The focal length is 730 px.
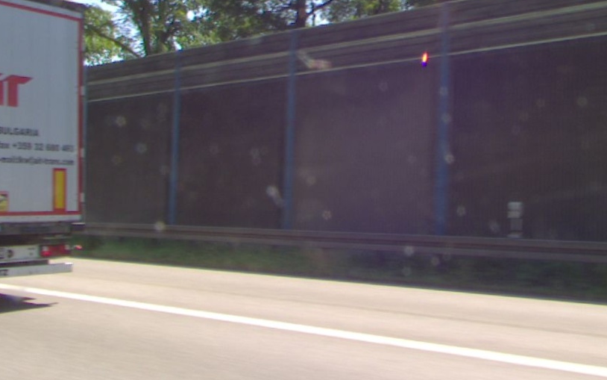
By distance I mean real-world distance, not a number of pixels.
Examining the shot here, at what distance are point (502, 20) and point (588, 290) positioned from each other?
17.0 ft

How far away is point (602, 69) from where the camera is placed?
11722 mm

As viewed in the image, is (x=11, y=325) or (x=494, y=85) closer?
(x=11, y=325)

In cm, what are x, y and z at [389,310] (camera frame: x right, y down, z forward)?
(113, 149, 942)

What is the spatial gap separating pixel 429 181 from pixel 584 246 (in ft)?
13.2

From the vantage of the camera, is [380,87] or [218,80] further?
[218,80]

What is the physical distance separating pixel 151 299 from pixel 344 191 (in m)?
5.79

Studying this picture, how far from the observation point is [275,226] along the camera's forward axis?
16.7m

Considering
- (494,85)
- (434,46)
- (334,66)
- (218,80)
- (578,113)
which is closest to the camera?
(578,113)

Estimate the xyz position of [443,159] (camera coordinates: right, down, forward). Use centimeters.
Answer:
(271, -56, 1387)

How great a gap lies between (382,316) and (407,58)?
698cm

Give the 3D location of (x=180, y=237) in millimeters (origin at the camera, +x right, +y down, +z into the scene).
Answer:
(-2691, 1011, 16797)

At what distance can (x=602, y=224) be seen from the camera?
11.7 meters

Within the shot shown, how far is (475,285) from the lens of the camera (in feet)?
37.3

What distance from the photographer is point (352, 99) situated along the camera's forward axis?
1535cm

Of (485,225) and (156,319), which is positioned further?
(485,225)

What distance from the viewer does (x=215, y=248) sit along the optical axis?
636 inches

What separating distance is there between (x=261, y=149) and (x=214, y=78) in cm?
249

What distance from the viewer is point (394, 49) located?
48.2 ft

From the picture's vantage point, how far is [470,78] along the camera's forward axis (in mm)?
13433

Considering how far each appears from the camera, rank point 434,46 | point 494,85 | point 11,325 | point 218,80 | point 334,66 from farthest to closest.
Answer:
point 218,80, point 334,66, point 434,46, point 494,85, point 11,325

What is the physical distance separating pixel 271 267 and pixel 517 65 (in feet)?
19.3

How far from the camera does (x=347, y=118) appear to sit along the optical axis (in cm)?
1544
